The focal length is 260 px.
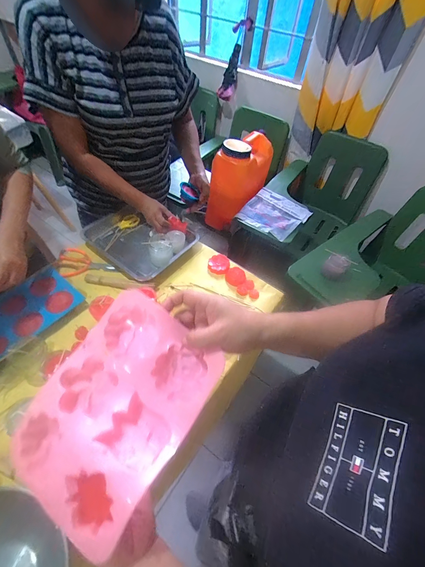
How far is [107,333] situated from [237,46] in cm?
149.9

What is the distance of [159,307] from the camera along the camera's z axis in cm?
31.5

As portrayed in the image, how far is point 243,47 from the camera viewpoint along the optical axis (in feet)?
4.074

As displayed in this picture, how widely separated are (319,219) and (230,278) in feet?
2.919

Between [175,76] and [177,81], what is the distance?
16mm

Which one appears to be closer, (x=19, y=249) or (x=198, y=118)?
(x=19, y=249)

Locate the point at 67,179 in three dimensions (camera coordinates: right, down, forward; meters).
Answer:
(-0.488, -0.349, 0.859)

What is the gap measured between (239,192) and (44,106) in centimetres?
76.4

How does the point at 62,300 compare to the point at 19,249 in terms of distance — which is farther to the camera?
the point at 62,300

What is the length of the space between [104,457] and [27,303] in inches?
20.92

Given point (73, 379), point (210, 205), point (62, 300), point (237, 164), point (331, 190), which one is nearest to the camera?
point (73, 379)

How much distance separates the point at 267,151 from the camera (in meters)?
1.141

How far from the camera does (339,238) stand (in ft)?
3.455

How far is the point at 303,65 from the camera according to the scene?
3.643ft

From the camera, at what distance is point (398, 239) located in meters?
1.116

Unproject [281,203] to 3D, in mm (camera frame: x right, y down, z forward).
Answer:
(300, -347, 1110)

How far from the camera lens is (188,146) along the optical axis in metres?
0.835

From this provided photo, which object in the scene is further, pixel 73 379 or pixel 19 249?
pixel 19 249

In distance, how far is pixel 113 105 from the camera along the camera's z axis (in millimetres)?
629

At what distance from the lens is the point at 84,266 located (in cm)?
75.0

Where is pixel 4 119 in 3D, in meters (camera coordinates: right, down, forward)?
(-0.928, -0.730, 1.137)

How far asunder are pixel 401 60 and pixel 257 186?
69.2cm

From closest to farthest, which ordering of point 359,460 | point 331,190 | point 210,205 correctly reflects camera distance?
point 359,460 < point 210,205 < point 331,190
